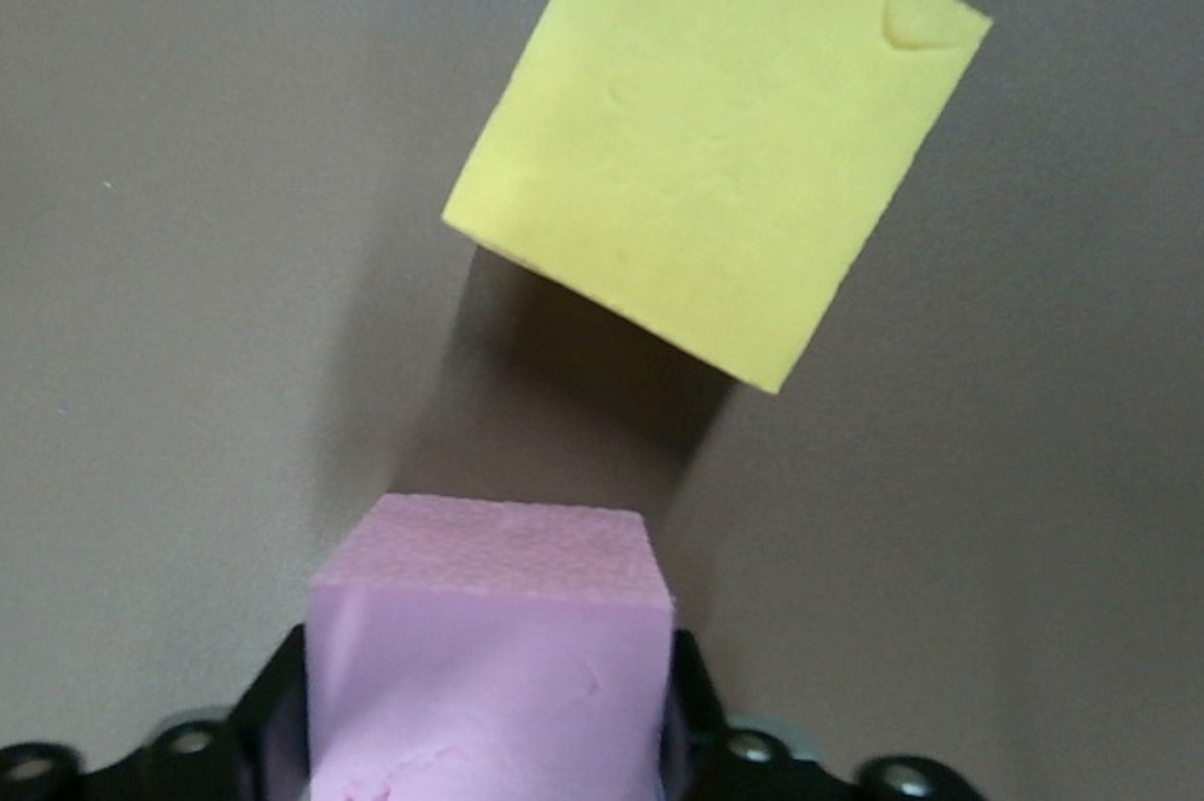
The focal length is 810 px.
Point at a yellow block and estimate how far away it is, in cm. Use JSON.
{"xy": [716, 136], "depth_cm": 12.0}
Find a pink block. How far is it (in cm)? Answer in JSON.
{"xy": [483, 689], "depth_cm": 13.2}
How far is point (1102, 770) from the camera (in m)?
0.194
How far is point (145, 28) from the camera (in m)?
0.179
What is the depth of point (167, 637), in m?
0.198
